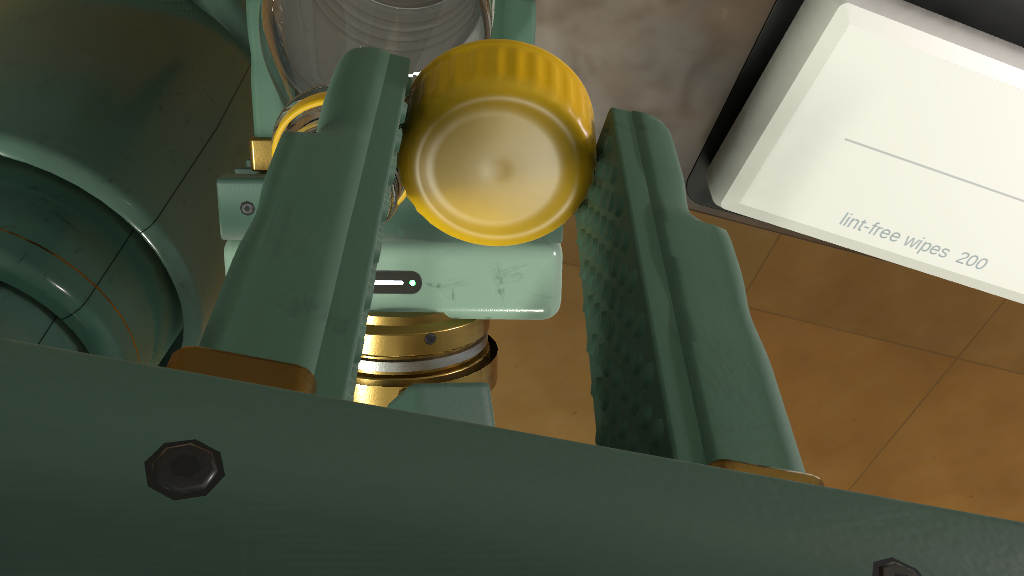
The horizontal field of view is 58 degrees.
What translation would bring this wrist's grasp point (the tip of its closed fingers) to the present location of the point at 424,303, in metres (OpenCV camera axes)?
(-0.027, 0.030, 0.157)

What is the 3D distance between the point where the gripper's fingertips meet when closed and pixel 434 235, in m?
0.153

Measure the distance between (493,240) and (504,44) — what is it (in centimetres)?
3.1

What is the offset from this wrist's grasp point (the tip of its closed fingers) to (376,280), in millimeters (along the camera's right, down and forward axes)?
(-42, 22, 153)

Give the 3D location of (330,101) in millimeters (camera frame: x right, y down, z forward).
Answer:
(-25, -25, 126)

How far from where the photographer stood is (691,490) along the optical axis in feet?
0.225

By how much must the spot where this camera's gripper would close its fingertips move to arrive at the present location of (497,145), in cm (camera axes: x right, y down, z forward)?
(0.0, 0.3, -1.1)

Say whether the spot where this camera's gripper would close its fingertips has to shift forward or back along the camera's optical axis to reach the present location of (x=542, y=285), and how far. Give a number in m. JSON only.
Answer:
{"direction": "forward", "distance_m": 0.156}

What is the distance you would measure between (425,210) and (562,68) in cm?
3.1

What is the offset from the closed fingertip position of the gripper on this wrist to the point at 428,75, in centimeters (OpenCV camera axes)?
(-1.0, -0.8, -0.9)

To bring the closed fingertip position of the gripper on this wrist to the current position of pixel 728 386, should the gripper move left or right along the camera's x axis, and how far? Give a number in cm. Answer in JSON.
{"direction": "right", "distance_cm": 2.5}

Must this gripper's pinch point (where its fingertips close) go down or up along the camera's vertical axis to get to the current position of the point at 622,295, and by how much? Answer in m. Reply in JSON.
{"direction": "down", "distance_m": 0.026}

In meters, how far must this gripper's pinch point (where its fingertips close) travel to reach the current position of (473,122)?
0.014

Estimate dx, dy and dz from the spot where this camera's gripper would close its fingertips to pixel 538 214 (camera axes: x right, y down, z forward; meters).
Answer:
(0.007, 0.013, -0.003)

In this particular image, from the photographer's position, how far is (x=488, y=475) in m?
0.065

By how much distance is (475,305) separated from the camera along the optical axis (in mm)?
308

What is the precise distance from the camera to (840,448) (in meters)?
1.681

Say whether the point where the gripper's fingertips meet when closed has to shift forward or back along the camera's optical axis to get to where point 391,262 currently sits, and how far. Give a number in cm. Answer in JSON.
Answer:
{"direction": "forward", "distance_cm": 15.2}

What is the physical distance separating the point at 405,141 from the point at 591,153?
0.092ft

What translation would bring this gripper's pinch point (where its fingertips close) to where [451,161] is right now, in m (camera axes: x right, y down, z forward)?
(-0.007, 0.006, -0.009)
